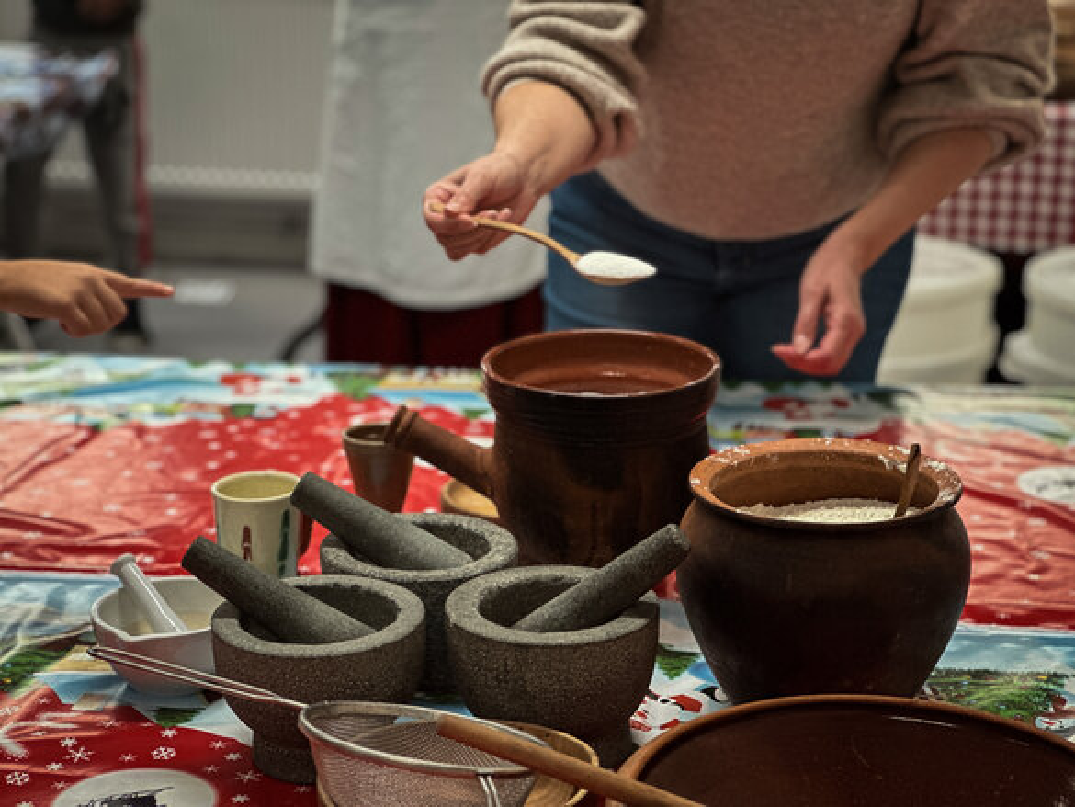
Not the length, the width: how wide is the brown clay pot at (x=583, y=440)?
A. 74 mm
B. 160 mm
B.
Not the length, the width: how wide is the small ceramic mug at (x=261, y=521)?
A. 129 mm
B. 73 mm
B.
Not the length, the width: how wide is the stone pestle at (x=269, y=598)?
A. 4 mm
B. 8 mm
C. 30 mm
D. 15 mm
C.
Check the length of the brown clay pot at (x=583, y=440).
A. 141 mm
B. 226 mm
B.
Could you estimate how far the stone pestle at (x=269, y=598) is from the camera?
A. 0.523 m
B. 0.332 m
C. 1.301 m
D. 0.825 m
C.
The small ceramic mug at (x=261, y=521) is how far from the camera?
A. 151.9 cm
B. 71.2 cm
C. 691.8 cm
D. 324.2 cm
A.
